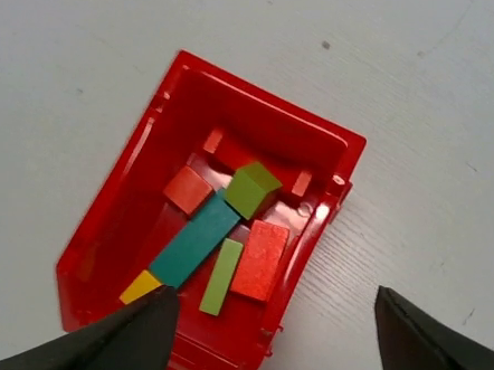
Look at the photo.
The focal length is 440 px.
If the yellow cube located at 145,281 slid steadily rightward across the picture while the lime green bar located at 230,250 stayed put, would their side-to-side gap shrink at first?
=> Yes
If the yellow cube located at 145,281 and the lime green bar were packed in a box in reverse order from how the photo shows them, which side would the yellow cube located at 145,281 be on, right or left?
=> Right
